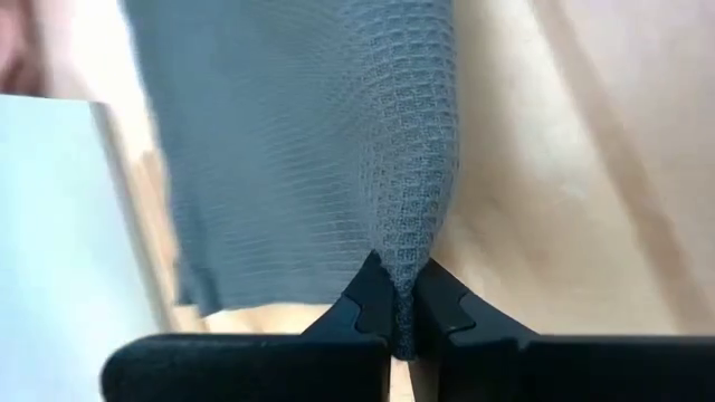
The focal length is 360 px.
Can you tell how far the point at (639, 104) is from the camera? Round it. 9 cm
What distance separates the cloth at (292, 145) from the camera? Round it. 16 cm
what depth is the point at (600, 150) at
Round it. 10 cm
Could you estimate how far the point at (607, 104) is from the camera? Round it. 9 cm
Looking at this photo, is the point at (46, 278) or the point at (475, 79) farther from where the picture was taken? The point at (46, 278)
